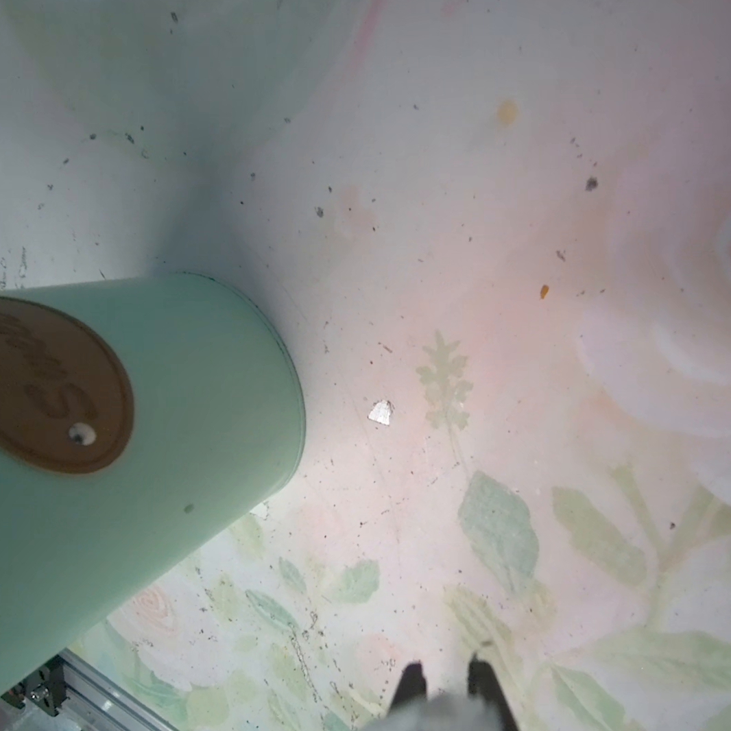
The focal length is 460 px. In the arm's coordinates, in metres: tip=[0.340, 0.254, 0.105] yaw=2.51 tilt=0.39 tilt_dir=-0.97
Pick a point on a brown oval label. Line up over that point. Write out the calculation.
Brown oval label: pixel (14, 382)
Where the gripper would land: (526, 482)
Gap right in the image ~ -0.113 m
Gap up in the image ~ 0.049 m
Image right, in the arm's axes = (cos(yaw), sin(yaw)) = (cos(2.51), sin(2.51)) = (-0.807, 0.590)
Image up, in the arm's axes = (-sin(yaw), cos(yaw)) = (-0.590, -0.807)
Move = gap right * image right + gap up * image up = -0.113 * (-0.807, 0.590) + 0.049 * (-0.590, -0.807) = (0.062, -0.106) m
Target = tip + move = (0.340, 0.254) + (0.062, -0.106) = (0.402, 0.148) m
Distance to move = sqrt(0.062**2 + (-0.106)**2) = 0.123 m
Already lined up (within 0.02 m)? 0.123 >= 0.02, so no
